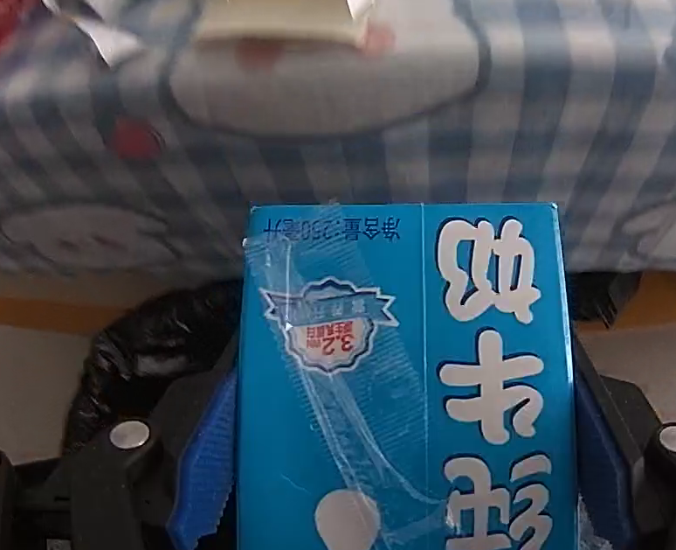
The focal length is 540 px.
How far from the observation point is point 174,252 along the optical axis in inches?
10.67

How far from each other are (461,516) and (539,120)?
12.7 cm

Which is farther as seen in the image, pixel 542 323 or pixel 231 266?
pixel 231 266

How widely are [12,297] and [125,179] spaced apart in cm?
37.6

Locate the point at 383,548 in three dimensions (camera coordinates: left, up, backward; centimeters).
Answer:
(-0.7, -4.9, -8.8)

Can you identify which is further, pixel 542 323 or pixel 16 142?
pixel 16 142

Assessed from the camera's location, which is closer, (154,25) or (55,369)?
(154,25)

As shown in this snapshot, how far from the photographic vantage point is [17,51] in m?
0.187

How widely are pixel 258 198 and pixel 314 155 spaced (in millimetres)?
39

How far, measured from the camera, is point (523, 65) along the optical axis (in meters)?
0.144

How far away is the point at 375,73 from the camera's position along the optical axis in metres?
0.153

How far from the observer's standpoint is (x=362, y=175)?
19.5 cm

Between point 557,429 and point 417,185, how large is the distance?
0.421 ft

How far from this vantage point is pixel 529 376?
9.3 centimetres

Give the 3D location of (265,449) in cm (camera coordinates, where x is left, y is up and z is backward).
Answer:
(1.4, -3.3, -9.6)

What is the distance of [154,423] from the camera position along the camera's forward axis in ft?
0.287

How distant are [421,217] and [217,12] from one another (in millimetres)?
107

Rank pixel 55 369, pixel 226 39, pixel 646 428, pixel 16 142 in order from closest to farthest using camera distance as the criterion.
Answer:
pixel 646 428, pixel 226 39, pixel 16 142, pixel 55 369

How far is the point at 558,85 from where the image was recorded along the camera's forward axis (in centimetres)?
14.7

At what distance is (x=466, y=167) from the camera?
0.187 m

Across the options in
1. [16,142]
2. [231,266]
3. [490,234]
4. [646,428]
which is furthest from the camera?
[231,266]

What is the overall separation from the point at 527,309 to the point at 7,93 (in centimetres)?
20.1

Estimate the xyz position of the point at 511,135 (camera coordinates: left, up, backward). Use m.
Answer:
(-0.058, 0.046, -0.169)
